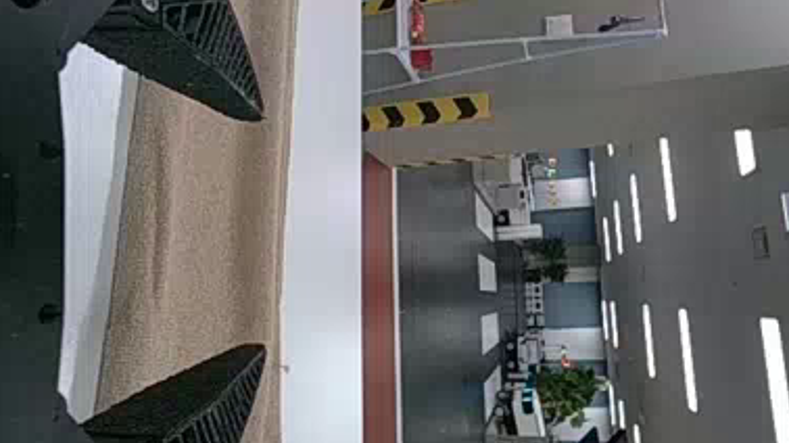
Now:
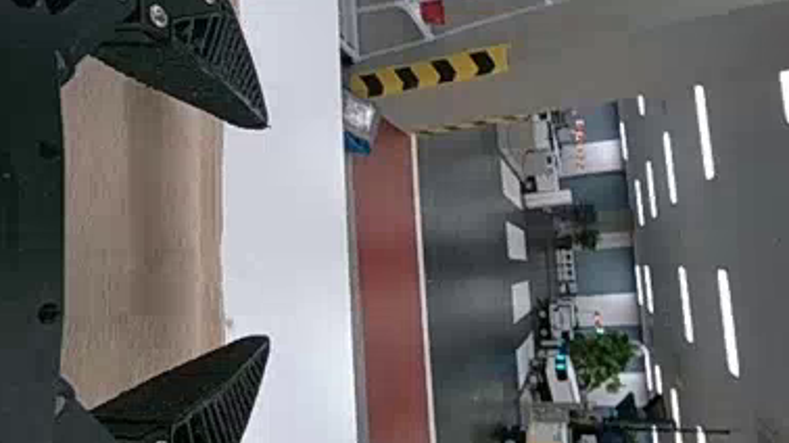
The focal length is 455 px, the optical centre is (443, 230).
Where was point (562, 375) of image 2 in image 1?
[528, 408]
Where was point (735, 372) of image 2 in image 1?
[694, 408]
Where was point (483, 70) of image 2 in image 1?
[465, 114]
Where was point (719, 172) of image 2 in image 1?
[679, 215]
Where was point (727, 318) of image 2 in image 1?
[687, 355]
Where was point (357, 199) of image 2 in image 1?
hidden
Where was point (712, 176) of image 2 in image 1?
[674, 218]
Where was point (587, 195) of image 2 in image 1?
[557, 230]
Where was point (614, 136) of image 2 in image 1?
[584, 174]
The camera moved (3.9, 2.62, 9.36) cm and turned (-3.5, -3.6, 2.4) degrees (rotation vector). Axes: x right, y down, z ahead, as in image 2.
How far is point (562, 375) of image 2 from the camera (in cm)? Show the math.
Match in image 1: (528, 408)
Lens distortion: small
With the camera's turn undone = (528, 408) rotated by (3.5, 3.6, -2.4) degrees = (563, 375)
Parallax in x = 563 - 562 = 1 px, too small to triangulate
Depth ≈ 696.2 cm
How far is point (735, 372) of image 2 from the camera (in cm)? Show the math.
Match in image 1: (694, 408)
Lens distortion: small
With the camera's turn undone = (694, 408) rotated by (3.5, 3.6, -2.4) degrees = (734, 371)
Parallax in x = 734 - 735 = -1 px, too small to triangulate
Depth ≈ 540.7 cm
